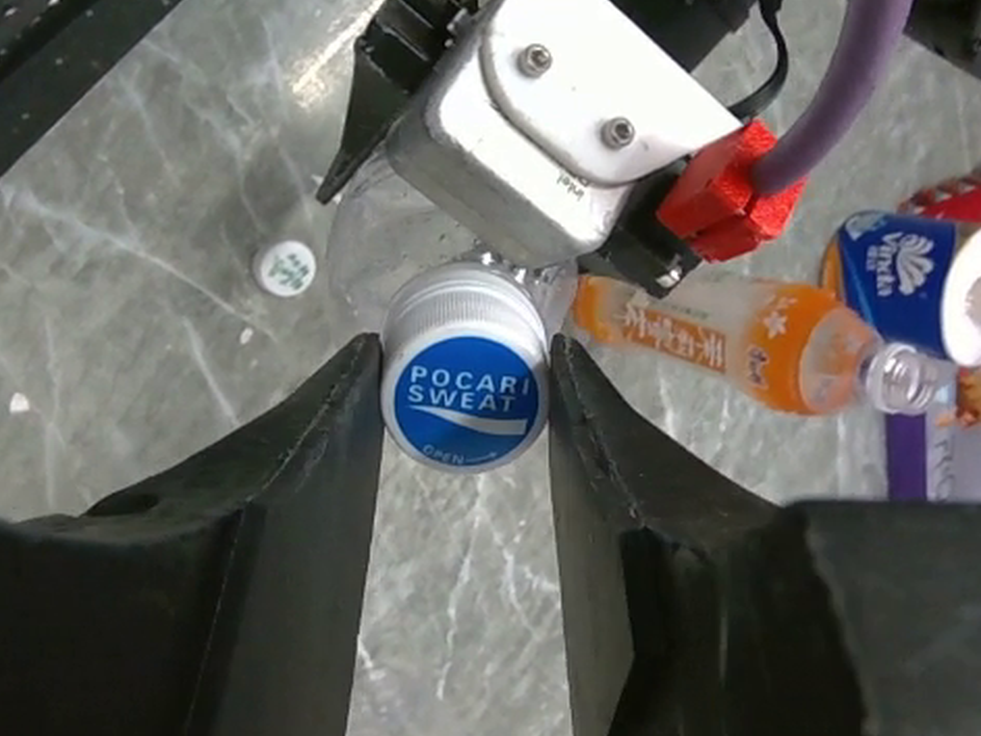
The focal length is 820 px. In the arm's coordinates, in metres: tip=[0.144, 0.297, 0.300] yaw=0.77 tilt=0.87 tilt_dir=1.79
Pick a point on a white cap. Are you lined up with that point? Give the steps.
White cap: pixel (462, 337)
Where the gripper would land, going straight down: (464, 356)
Gap right in the image ≈ -0.007 m
Gap up in the image ≈ 0.008 m
Image right, in the arm's axes = (cos(yaw), sin(yaw)) = (cos(0.77), sin(0.77)) = (0.718, 0.696)
Image up, in the arm's axes = (-sin(yaw), cos(yaw)) = (-0.696, 0.718)
Move = gap right * image right + gap up * image up = -0.007 * (0.718, 0.696) + 0.008 * (-0.696, 0.718) = (-0.011, 0.001) m
Target = tip + move = (0.144, 0.297) + (-0.011, 0.001) = (0.133, 0.298) m
Length of the move = sqrt((-0.011)^2 + 0.001^2) = 0.011 m
Lined up (within 0.02 m)? 0.011 < 0.02, so yes
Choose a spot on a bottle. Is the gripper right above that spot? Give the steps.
Bottle: pixel (794, 348)
Where the gripper would land, going straight down: (464, 356)
Gap right in the image ≈ 0.236 m
Gap up in the image ≈ -0.061 m
Image right, in the arm's axes = (cos(yaw), sin(yaw)) = (cos(0.77), sin(0.77)) = (0.718, 0.696)
Image up, in the arm's axes = (-sin(yaw), cos(yaw)) = (-0.696, 0.718)
Move = gap right * image right + gap up * image up = 0.236 * (0.718, 0.696) + (-0.061) * (-0.696, 0.718) = (0.212, 0.120) m
Target = tip + move = (0.144, 0.297) + (0.212, 0.120) = (0.356, 0.417) m
Length of the move = sqrt(0.212^2 + 0.120^2) = 0.244 m
Lined up (within 0.02 m)? 0.244 >= 0.02, so no
